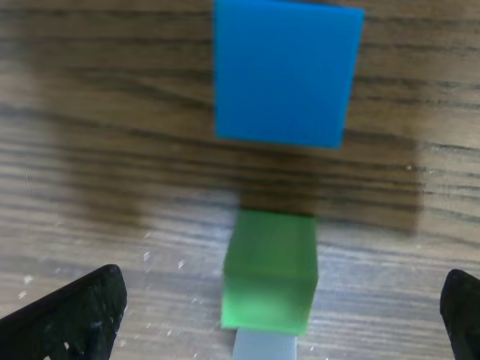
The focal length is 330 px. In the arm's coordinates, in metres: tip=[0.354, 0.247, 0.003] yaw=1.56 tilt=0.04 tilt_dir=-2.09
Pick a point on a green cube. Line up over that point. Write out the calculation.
Green cube: pixel (269, 270)
Spot straight below the gripper: (281, 284)
Gap right in the image ≈ -0.003 m
Gap up in the image ≈ 0.012 m
Image right, in the arm's axes = (cos(yaw), sin(yaw)) = (cos(1.56), sin(1.56)) = (0.011, 1.000)
Image up, in the arm's axes = (-sin(yaw), cos(yaw)) = (-1.000, 0.011)
Move = gap right × image right + gap up × image up = -0.003 × (0.011, 1.000) + 0.012 × (-1.000, 0.011) = (-0.012, -0.003) m
Target = tip + move = (0.354, 0.247) + (-0.012, -0.003) = (0.342, 0.244) m
Distance to move = √((-0.012)² + (-0.003)²) = 0.012 m
Lined up before moving (within 0.02 m)? 0.012 < 0.02, so yes
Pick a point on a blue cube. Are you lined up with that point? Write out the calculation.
Blue cube: pixel (287, 69)
Spot straight below the gripper: (281, 284)
Gap right in the image ≈ 0.000 m
Gap up in the image ≈ 0.063 m
Image right, in the arm's axes = (cos(yaw), sin(yaw)) = (cos(1.56), sin(1.56)) = (0.011, 1.000)
Image up, in the arm's axes = (-sin(yaw), cos(yaw)) = (-1.000, 0.011)
Move = gap right × image right + gap up × image up = 0.000 × (0.011, 1.000) + 0.063 × (-1.000, 0.011) = (-0.063, 0.001) m
Target = tip + move = (0.354, 0.247) + (-0.063, 0.001) = (0.291, 0.248) m
Distance to move = √((-0.063)² + 0.001²) = 0.063 m
Lined up (within 0.02 m)? 0.063 ≥ 0.02, so no
